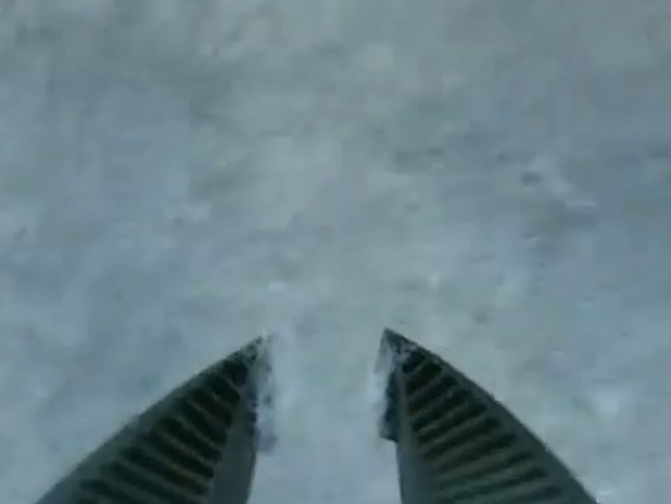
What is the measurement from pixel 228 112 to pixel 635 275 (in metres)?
0.135

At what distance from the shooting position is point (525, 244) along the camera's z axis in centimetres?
21.7

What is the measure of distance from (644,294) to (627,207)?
0.084 ft

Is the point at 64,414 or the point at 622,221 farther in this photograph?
the point at 64,414

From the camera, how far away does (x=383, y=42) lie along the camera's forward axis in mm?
225

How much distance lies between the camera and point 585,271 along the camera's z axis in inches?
8.40

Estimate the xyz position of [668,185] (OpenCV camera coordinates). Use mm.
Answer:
(95, -19, 210)

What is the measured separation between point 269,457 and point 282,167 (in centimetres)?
9.3

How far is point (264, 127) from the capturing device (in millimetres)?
232

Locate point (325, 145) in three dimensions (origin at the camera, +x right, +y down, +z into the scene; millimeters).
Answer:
(-3, -34, 228)

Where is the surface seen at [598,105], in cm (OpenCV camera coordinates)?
(7.7, -4.3, 21.3)

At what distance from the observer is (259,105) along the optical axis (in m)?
0.232

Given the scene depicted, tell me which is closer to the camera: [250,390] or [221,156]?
[250,390]

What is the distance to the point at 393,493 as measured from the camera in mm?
223

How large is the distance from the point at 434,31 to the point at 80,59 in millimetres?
120

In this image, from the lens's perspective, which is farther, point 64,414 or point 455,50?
point 64,414

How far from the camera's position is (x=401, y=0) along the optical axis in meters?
0.224

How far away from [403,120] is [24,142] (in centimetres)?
13.1

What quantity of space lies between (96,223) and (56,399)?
62mm

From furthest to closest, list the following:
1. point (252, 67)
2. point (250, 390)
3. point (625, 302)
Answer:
point (252, 67) → point (625, 302) → point (250, 390)

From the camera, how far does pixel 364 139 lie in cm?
22.6

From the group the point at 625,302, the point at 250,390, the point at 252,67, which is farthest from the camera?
the point at 252,67

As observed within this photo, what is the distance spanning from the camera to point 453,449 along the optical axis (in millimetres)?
102
